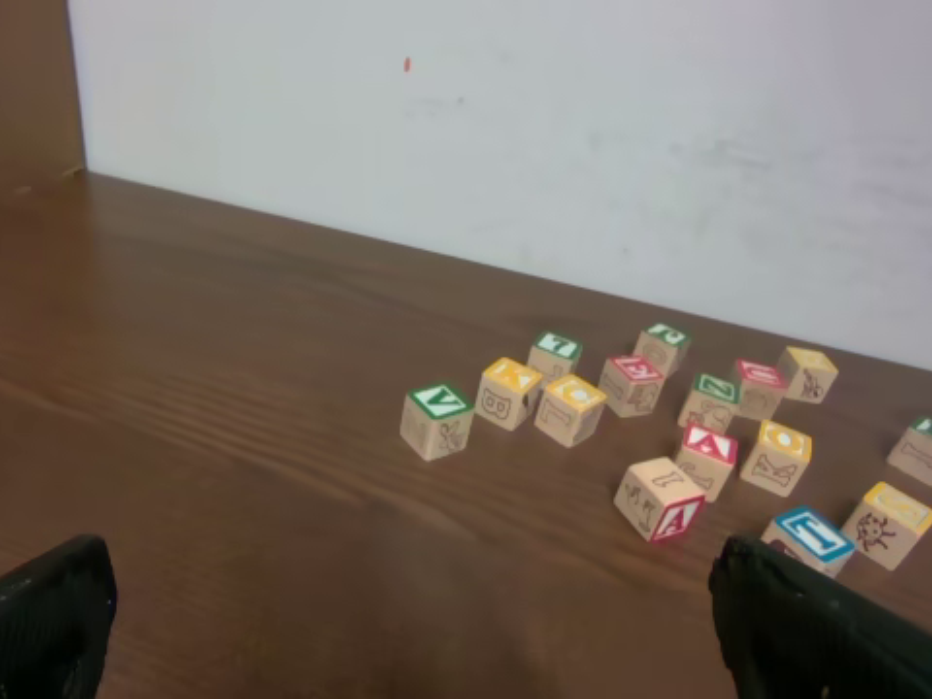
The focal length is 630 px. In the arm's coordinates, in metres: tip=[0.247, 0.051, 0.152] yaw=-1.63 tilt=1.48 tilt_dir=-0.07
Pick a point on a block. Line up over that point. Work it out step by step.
Block: pixel (890, 523)
Going straight down, the gripper lands: below the image
Offset right in the image: about 0.279 m
Offset up in the image: about 0.175 m
Image right, in the arm's axes = (cos(yaw), sin(yaw)) = (cos(-1.63), sin(-1.63)) = (-0.059, -0.998)
Image up, in the arm's axes = (-sin(yaw), cos(yaw)) = (0.998, -0.059)
Move = offset right * image right + offset up * image up = 0.279 * (-0.059, -0.998) + 0.175 * (0.998, -0.059) = (0.158, -0.289) m
New position = tip + move = (0.247, 0.051) + (0.158, -0.289) = (0.405, -0.238) m
Distance to move = sqrt(0.158^2 + (-0.289)^2) = 0.329 m
Already lined up (within 0.02 m)? 0.329 >= 0.02, so no
